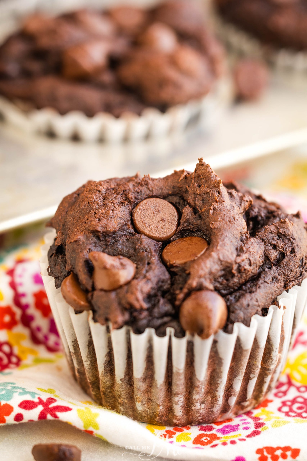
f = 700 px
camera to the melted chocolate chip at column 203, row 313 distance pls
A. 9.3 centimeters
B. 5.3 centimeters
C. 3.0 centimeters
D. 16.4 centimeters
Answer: D. 16.4 centimeters
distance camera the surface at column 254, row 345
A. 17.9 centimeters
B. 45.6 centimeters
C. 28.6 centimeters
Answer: A. 17.9 centimeters
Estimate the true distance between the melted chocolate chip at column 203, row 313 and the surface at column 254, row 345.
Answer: 2.3 centimeters
